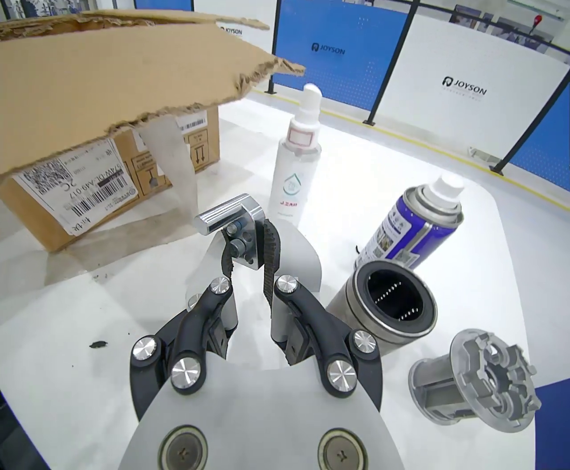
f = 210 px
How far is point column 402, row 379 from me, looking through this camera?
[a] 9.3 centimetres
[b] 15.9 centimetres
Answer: [b]
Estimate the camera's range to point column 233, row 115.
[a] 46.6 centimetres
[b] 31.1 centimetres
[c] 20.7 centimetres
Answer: [a]
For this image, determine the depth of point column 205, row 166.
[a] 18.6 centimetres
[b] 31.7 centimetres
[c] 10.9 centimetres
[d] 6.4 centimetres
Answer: [b]
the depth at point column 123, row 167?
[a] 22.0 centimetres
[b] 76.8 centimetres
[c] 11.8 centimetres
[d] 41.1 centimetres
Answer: [a]
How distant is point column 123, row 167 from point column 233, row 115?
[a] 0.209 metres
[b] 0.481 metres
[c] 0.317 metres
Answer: [c]
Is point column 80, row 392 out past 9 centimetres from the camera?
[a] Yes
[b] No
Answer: [a]
